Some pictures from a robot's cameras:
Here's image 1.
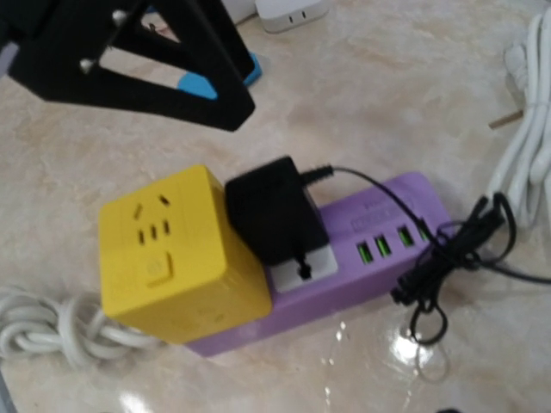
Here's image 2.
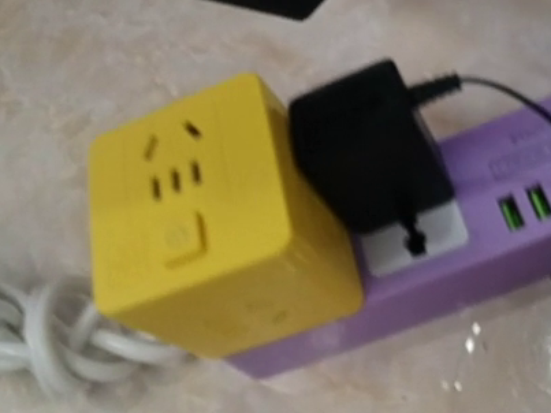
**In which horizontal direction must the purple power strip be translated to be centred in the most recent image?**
left

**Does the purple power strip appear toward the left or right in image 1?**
right

